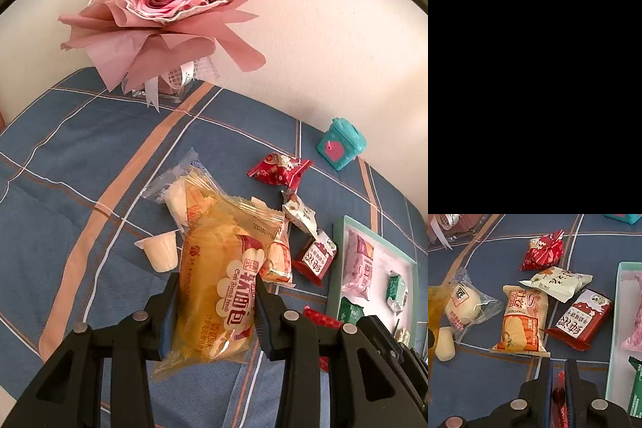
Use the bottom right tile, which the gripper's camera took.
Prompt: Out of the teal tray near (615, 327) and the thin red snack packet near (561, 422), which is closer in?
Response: Looks like the thin red snack packet.

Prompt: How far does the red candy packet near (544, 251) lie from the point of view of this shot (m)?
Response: Roughly 0.288 metres.

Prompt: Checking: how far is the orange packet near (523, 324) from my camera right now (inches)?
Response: 9.2 inches.

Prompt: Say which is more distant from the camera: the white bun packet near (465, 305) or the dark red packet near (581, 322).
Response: The white bun packet is further.

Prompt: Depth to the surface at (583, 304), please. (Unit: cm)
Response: Looks like 23.6 centimetres.

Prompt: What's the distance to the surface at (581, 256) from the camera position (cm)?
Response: About 30.9 centimetres from the camera.

